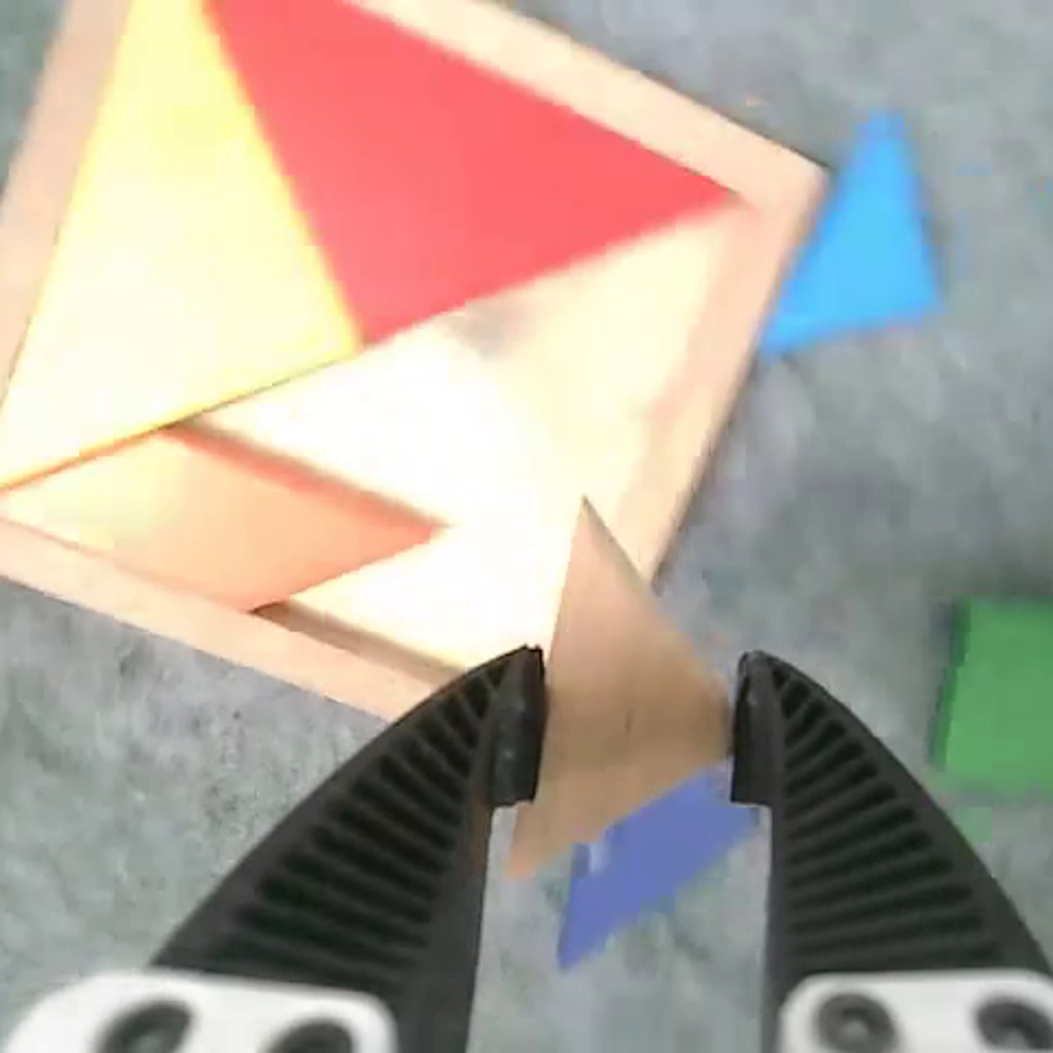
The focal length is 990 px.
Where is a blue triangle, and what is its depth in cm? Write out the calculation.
Pixel: (863, 275)
Edge pixels: (814, 228), (934, 286)
Span in the image = √((934 − 814)² + (286 − 228)²) = 133 px
True span ≈ 2.4 cm
Depth = focal length × true span / span in the image = 990 × 2.4 / 133 = 17.9 cm
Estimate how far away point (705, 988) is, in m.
0.210
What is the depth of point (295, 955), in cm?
7.9
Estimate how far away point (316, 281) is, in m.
0.167
